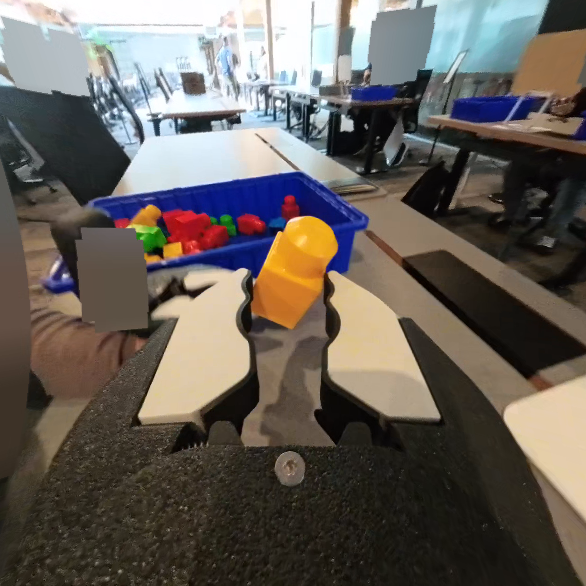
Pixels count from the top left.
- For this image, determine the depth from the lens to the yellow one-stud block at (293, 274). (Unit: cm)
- 12.2cm.
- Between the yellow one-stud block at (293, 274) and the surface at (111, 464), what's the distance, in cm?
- 9.1cm.
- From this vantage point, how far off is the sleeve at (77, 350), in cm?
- 27.0cm.
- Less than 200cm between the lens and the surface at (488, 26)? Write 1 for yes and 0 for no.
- 0
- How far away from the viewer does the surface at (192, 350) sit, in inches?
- 3.1in.
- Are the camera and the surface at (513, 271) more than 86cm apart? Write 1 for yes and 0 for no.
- 0
